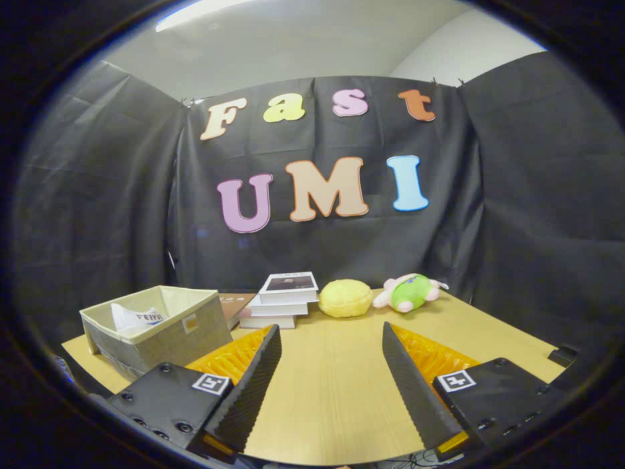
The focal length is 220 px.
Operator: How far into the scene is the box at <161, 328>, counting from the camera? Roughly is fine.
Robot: Approximately 9 in
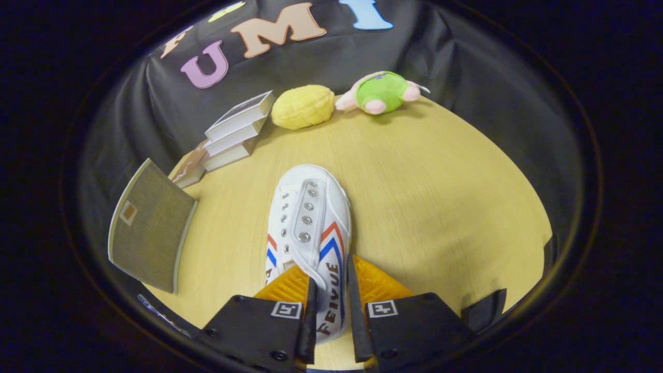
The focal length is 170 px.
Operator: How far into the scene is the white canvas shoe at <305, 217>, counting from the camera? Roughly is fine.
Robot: Approximately 6 in
